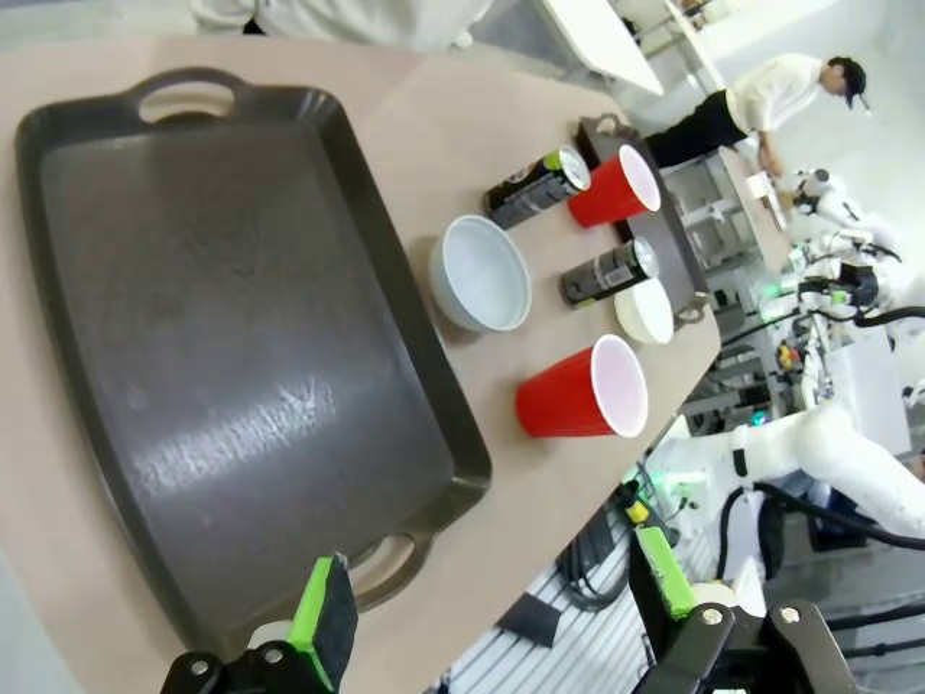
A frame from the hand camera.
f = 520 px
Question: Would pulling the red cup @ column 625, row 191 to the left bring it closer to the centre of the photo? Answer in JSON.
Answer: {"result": "yes"}

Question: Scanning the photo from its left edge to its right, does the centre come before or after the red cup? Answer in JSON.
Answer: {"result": "before"}

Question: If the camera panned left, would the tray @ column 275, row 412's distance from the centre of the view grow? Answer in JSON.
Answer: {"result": "no"}

